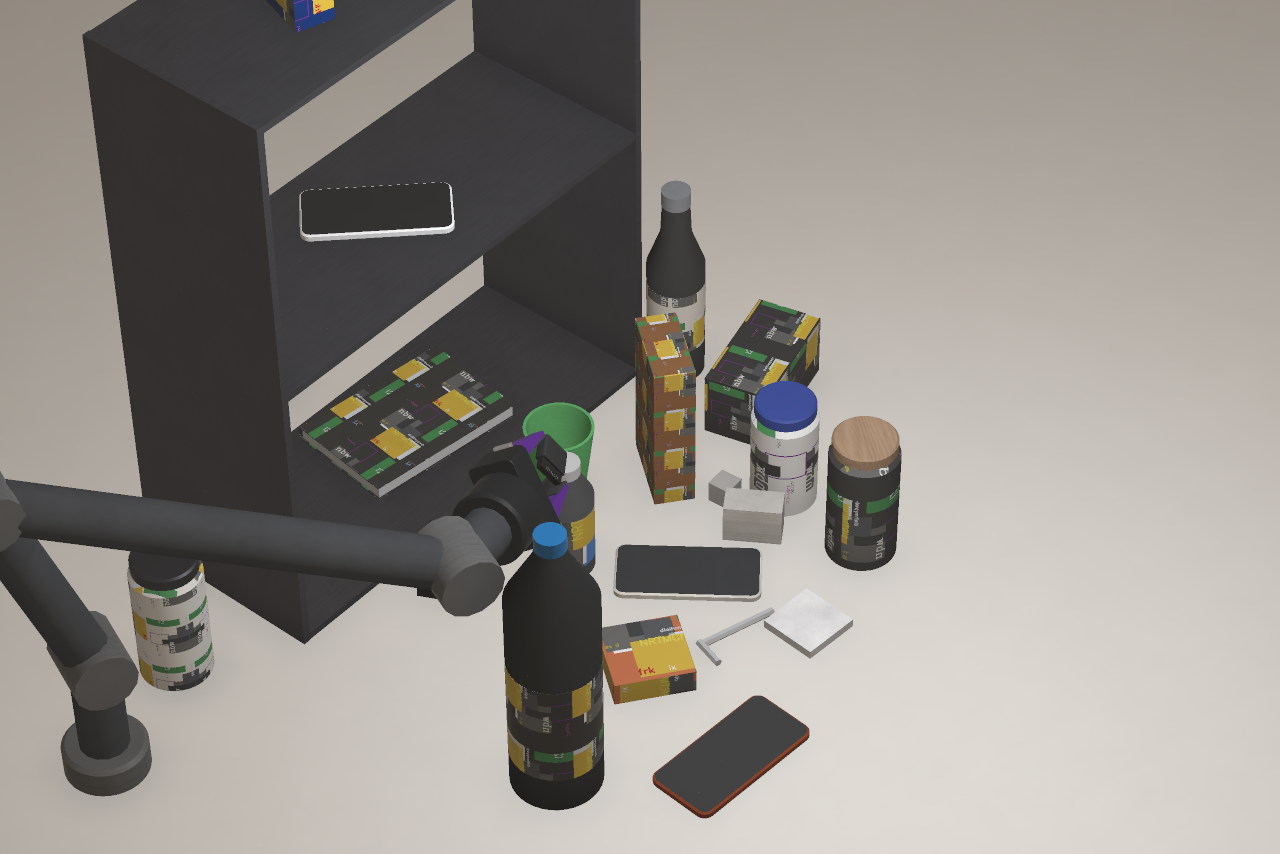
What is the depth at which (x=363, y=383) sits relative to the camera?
3887 mm

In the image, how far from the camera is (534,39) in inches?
146.30

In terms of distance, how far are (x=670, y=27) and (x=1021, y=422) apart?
754mm

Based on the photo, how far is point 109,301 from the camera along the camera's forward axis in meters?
3.995

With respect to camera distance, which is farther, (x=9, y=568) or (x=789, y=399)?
(x=789, y=399)

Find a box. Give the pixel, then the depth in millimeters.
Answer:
(647, 660), 3572 millimeters

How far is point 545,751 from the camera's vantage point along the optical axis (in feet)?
11.214

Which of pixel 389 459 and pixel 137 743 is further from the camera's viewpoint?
pixel 389 459

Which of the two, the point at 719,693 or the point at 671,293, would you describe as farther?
the point at 671,293

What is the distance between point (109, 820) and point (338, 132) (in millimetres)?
1018

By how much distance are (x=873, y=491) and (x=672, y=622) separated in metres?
0.229

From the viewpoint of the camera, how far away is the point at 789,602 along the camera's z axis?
3652mm

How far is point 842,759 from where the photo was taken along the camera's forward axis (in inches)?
138.41

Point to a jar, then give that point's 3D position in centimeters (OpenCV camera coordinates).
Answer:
[170, 620], at (-43.4, 17.9, 351.0)

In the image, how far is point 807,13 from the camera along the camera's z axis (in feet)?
14.302

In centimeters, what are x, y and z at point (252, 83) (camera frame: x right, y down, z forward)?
(-33.2, -29.4, 325.0)

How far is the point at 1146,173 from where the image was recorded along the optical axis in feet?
13.594

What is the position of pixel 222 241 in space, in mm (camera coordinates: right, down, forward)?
(-367, -163, 3332)

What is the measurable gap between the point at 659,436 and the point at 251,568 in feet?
1.373
